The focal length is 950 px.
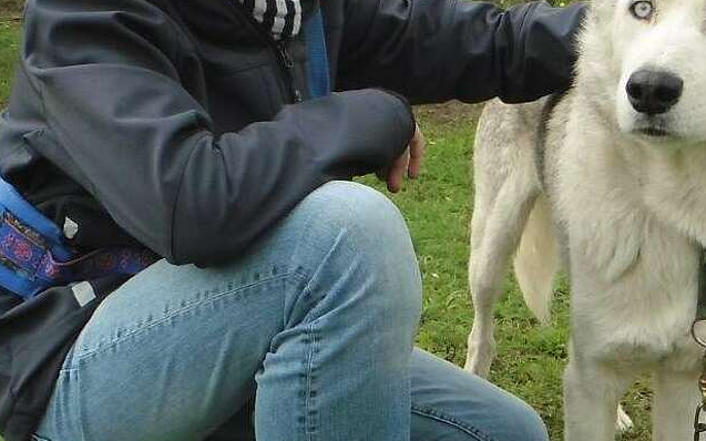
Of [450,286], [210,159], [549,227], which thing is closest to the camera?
[210,159]

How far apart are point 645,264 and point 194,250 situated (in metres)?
1.01

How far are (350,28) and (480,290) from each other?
3.58 ft

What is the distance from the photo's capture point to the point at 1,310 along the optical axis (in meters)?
1.80

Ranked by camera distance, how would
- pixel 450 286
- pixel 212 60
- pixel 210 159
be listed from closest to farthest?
pixel 210 159 < pixel 212 60 < pixel 450 286

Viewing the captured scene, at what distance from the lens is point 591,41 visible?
2113 mm

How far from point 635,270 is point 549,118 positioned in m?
0.71

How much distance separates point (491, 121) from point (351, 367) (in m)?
1.64

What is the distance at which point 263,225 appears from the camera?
155cm

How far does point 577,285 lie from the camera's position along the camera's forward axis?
2.12 m

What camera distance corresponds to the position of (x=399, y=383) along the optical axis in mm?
1667

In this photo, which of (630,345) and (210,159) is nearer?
(210,159)

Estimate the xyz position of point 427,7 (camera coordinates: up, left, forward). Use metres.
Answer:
(0.54, -0.19, 2.36)

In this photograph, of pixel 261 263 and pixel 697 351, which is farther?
pixel 697 351

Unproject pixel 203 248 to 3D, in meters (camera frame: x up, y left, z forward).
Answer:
(-0.04, 0.23, 1.52)

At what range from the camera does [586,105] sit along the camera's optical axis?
2.16 meters

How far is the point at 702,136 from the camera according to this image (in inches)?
69.9

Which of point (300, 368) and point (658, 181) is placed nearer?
point (300, 368)

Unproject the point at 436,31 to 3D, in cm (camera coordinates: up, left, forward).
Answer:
(47, -21, 233)

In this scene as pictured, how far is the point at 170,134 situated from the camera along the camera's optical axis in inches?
58.8

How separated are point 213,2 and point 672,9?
92 centimetres

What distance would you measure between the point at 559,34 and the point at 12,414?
57.3 inches

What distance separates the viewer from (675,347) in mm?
2019
